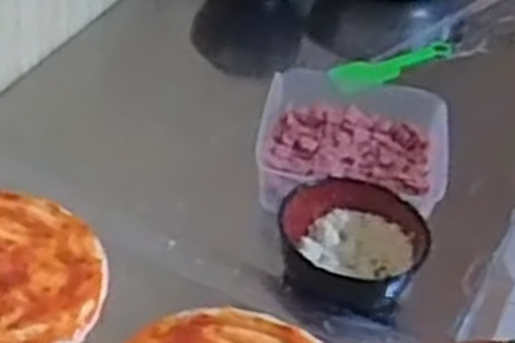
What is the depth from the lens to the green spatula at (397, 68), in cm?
132.2
